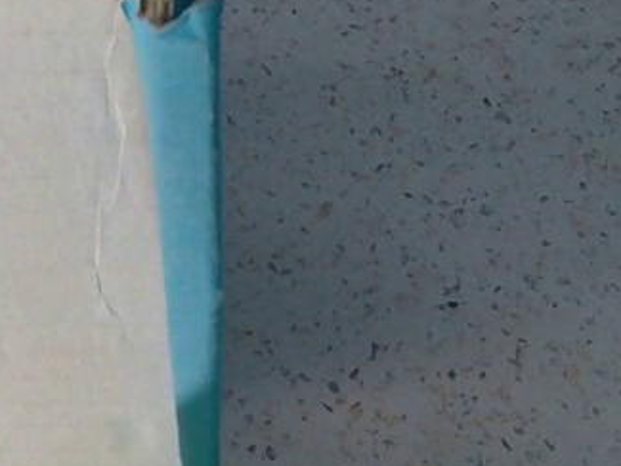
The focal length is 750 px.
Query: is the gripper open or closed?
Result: can't tell, it's not in view
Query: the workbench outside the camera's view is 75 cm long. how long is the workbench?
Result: the workbench is 75 cm long.
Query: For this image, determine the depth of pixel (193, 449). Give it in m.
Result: 0.068
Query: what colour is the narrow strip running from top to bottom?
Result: light blue, a bit teal
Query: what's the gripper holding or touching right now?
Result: i can't tell, since no gripper fingers are visible in the photo.
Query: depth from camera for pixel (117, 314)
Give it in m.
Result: 0.095
